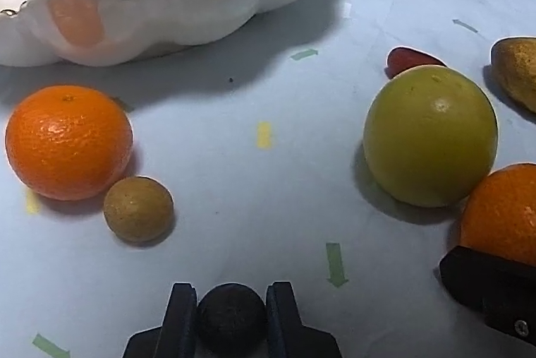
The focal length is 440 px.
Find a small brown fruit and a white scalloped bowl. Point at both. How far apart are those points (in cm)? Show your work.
Small brown fruit: pixel (137, 211), depth ≈ 13.6 cm
White scalloped bowl: pixel (164, 18), depth ≈ 15.6 cm
Offset across the image ≈ 7.2 cm
Depth offset = 15.6 − 13.6 = 2.0 cm
Straight-line distance = √(offset across the image² + depth offset²) = √(7.2² + 2.0²) = 7.5 cm
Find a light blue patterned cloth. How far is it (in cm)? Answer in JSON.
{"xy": [235, 142], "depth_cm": 17.1}
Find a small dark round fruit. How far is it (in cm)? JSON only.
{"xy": [230, 320], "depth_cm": 11.6}
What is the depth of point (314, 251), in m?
0.138
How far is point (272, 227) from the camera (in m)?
0.145
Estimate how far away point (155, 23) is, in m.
0.158
